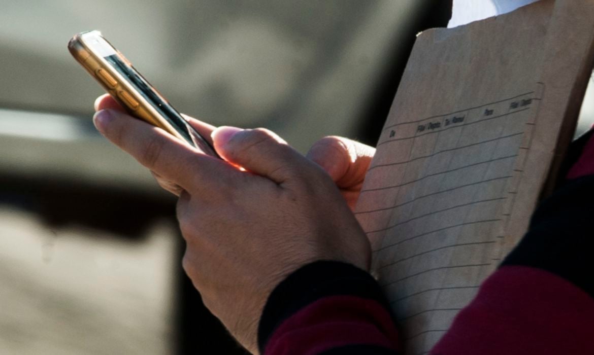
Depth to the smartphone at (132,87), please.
76.9 cm
